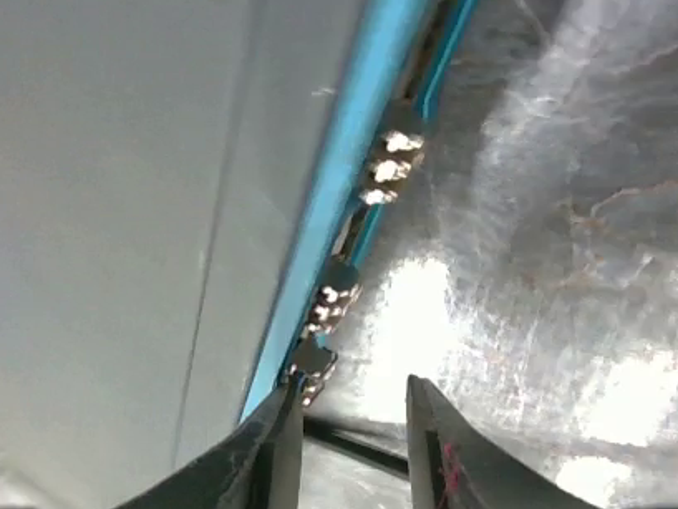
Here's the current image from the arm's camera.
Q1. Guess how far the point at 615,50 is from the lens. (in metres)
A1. Approx. 0.110 metres

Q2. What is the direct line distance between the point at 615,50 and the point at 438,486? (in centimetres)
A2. Approx. 7.8 centimetres

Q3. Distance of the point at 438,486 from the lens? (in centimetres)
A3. Approx. 8.9 centimetres

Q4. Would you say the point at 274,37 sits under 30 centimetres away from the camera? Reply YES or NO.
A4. YES

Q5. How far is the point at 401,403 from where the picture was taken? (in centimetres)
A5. Approx. 19.4 centimetres

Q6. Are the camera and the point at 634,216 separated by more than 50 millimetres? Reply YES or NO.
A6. YES

